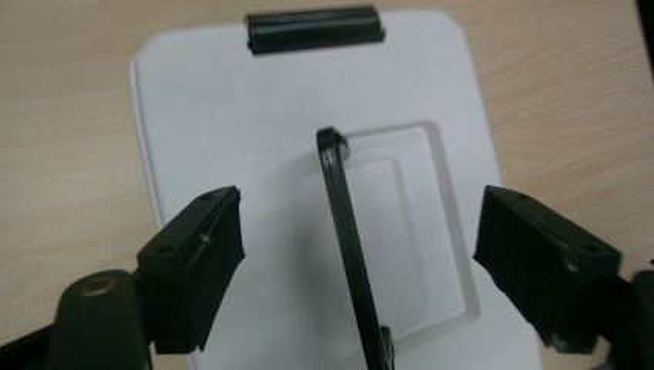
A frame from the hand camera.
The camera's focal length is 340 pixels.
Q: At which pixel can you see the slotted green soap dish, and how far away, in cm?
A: I don't see any slotted green soap dish in this image.
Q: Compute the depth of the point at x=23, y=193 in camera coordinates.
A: 25 cm from the camera.
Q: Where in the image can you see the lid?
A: x=232, y=116
